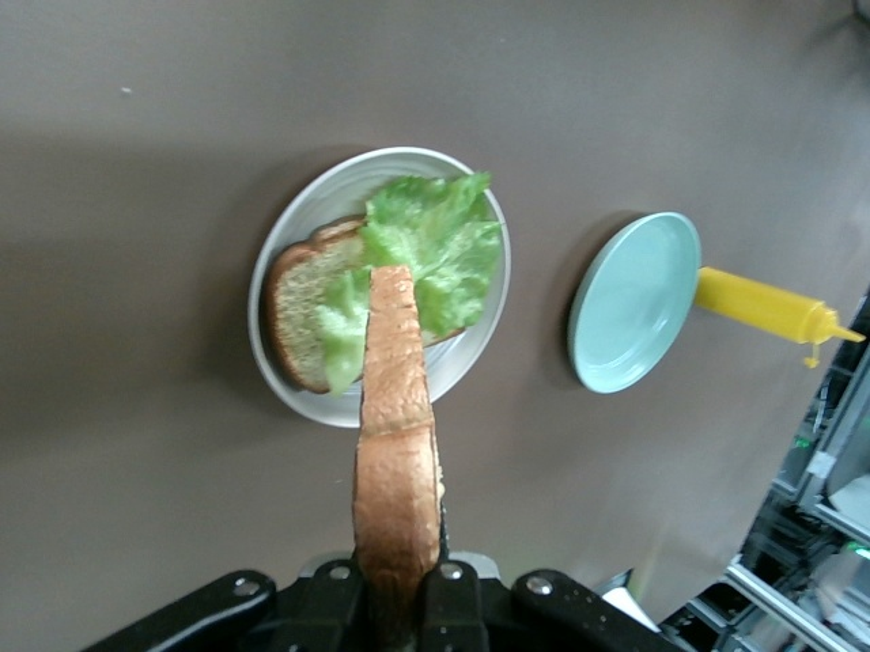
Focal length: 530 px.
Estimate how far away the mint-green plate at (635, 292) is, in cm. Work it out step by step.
Actual size ≈ 19.3 cm
Edge pixels: (590, 387), (677, 213)
Apparent size = √((677 - 590)² + (387 - 213)²) = 195 px
Distance = focal length × actual size / apparent size = 530 × 19.3 / 195 = 52.5 cm
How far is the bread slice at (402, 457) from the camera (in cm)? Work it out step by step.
Actual size ≈ 1.8 cm
Edge pixels: (356, 457), (437, 457)
Apparent size = 437 - 356 = 81 px
Distance = focal length × actual size / apparent size = 530 × 1.8 / 81 = 11.8 cm
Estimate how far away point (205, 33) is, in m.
0.26
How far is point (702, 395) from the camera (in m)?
0.80
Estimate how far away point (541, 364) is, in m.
0.53
